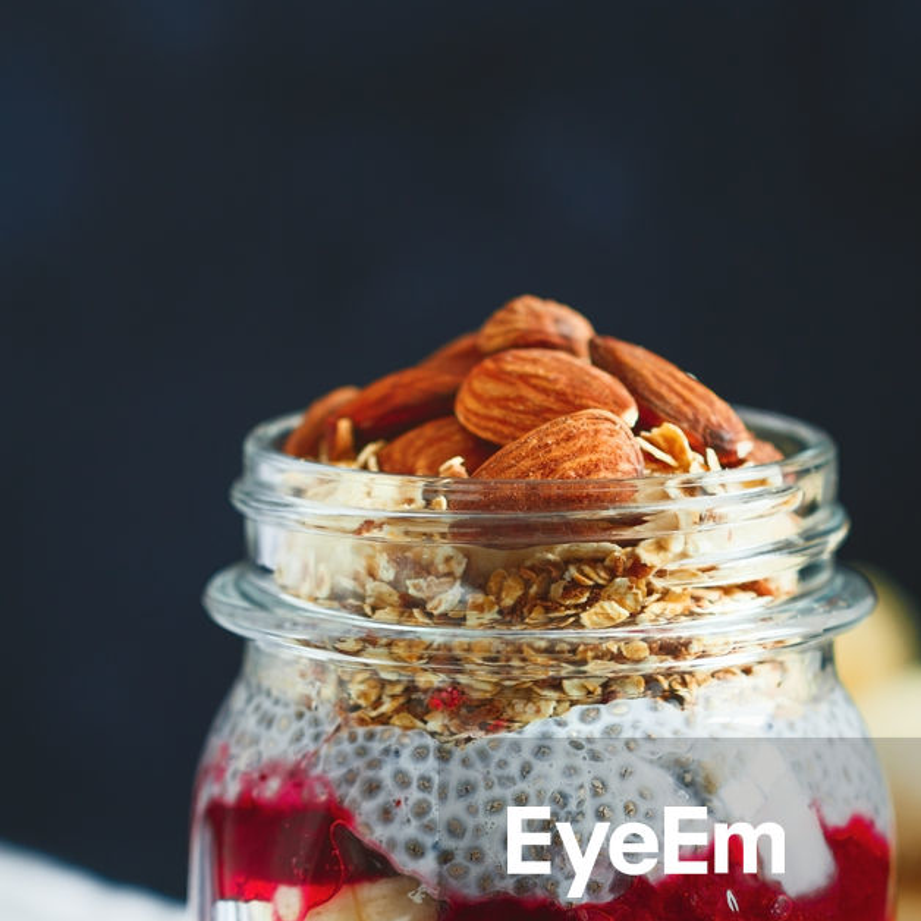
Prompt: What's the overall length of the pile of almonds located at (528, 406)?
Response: 2.1 inches.

